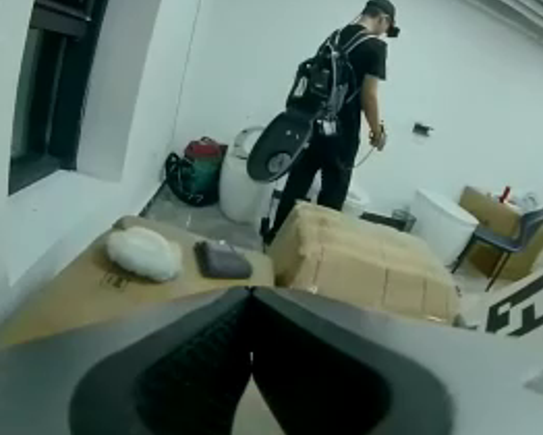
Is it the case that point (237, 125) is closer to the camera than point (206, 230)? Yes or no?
No
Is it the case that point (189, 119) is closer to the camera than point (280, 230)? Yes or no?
No
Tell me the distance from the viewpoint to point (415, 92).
276 cm
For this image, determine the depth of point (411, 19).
245 cm
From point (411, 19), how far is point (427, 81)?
64 cm
